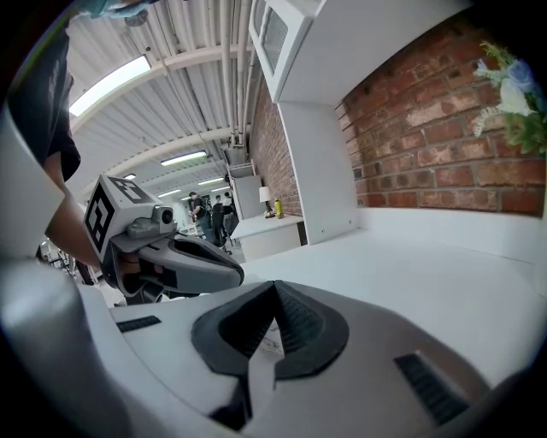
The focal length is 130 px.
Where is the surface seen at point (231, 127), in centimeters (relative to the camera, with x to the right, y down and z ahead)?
(-85.2, -177.0, 215.3)

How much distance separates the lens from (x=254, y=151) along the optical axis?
276.5 centimetres

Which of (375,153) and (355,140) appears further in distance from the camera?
(355,140)

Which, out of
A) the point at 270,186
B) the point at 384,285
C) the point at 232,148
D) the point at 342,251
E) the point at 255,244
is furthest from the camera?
the point at 232,148

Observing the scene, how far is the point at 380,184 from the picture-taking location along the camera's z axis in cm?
39.8

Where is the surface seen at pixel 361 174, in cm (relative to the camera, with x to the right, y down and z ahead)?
(36.9, -18.3, 47.0)

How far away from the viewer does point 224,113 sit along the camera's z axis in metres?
2.12

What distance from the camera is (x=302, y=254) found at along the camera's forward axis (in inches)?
14.68

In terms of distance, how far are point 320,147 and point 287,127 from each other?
134 mm

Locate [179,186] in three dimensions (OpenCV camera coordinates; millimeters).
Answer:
(-3135, -1038, 3645)

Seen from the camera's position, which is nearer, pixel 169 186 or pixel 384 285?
pixel 384 285

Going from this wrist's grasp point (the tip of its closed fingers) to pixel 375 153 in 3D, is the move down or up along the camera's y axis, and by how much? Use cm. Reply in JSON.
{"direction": "up", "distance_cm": 29.1}

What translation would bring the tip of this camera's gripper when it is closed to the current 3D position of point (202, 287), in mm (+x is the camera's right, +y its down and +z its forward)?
(-63, 14, -1)

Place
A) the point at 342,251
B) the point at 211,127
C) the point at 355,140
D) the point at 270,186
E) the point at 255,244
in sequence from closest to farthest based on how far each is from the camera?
1. the point at 342,251
2. the point at 355,140
3. the point at 255,244
4. the point at 270,186
5. the point at 211,127

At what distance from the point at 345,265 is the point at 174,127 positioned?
11.476ft

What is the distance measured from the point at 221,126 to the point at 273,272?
3.41 m

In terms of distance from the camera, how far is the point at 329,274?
24.8 cm

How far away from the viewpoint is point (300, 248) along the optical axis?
1.371 ft

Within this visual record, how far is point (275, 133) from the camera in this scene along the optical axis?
4.190ft

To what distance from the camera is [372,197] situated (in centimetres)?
45.0

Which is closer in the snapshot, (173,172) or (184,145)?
(184,145)

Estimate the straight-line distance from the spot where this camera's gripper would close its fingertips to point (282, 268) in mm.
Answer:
227

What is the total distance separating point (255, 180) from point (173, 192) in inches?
126.95

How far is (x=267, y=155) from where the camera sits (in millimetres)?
1813

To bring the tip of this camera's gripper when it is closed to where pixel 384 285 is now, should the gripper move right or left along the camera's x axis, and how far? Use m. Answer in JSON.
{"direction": "right", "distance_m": 0.192}

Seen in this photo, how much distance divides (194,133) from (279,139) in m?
2.55

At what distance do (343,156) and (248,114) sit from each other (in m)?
2.50
